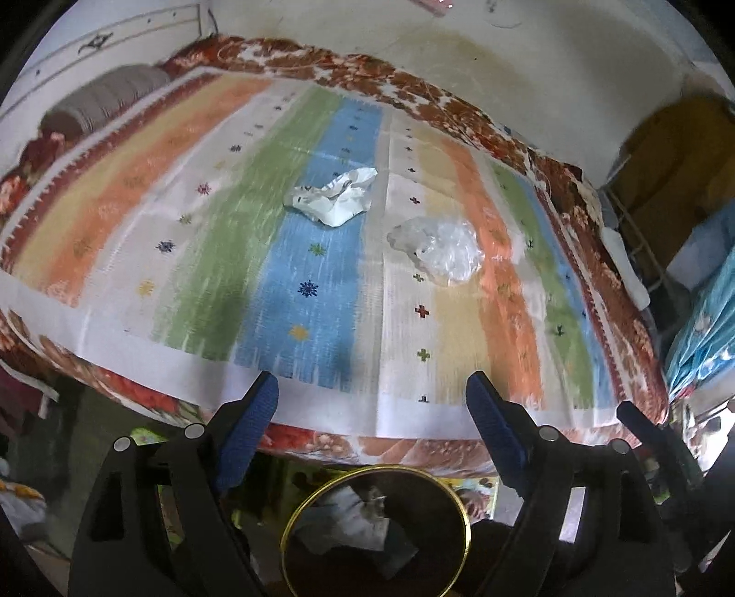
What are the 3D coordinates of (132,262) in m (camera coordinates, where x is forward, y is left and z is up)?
(0.236, 0.277, 0.048)

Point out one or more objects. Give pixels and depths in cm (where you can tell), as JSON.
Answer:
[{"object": "crumpled white paper wad", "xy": [335, 197], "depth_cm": 32.9}, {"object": "crumpled clear plastic bag", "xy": [438, 250]}, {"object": "bed", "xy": [137, 193]}, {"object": "grey bolster pillow", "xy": [106, 104]}]

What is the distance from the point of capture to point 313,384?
263 millimetres

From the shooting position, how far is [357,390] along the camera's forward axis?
0.904 feet

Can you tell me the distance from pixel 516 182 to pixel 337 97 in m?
0.63

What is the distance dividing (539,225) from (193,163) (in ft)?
2.77

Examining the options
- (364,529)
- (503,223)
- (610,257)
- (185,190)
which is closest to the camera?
(185,190)

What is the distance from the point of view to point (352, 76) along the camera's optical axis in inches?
30.22

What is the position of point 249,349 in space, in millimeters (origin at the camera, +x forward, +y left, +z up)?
(252, 118, -44)

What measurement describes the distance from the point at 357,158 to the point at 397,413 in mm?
457

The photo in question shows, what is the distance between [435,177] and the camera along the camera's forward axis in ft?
1.84

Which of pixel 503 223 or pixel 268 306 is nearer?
pixel 268 306

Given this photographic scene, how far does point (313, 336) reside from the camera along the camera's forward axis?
289 millimetres

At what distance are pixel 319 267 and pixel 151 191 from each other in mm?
285

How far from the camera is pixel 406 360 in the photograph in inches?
12.12

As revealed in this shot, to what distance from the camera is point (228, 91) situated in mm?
507

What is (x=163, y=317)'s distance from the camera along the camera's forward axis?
0.763 feet

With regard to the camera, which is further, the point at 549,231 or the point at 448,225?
the point at 549,231
